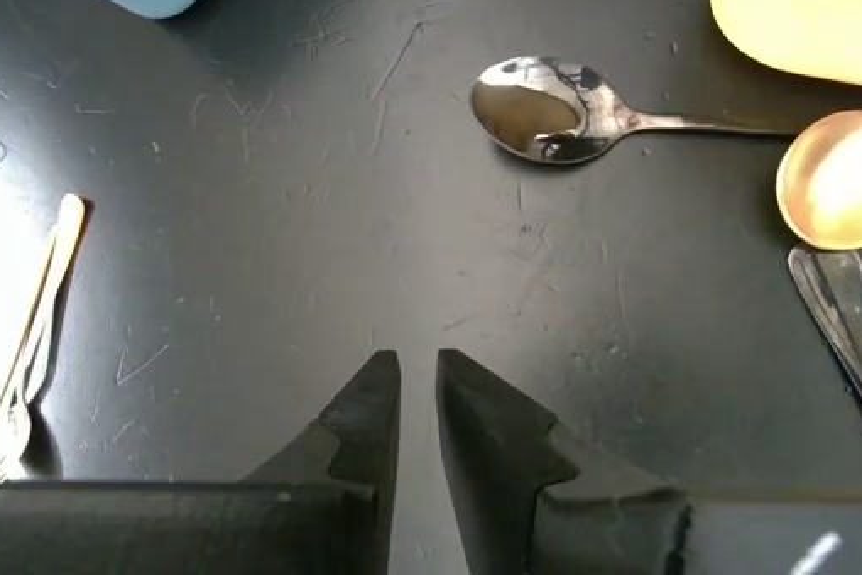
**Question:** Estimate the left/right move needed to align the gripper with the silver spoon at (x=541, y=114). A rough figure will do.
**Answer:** 2 inches to the right.

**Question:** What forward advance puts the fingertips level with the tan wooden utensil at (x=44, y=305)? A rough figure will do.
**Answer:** Roughly 7 inches.

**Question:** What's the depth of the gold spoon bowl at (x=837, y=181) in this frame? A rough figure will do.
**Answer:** Roughly 6 inches.

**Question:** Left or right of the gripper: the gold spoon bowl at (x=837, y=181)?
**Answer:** Right.

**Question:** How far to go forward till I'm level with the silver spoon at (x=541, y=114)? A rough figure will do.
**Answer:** Roughly 4 inches.

